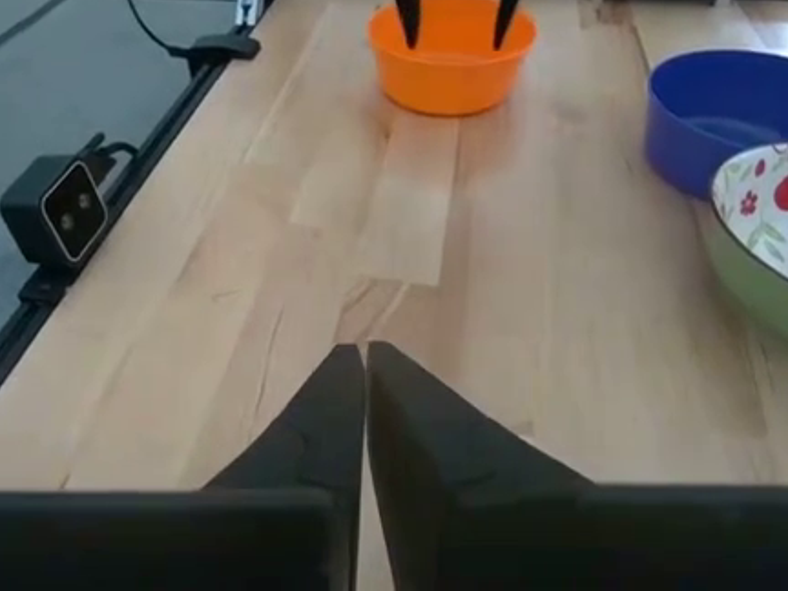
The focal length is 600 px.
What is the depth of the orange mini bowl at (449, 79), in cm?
39.7
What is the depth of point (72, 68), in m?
2.250
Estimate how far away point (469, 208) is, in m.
0.351
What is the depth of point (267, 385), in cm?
27.1
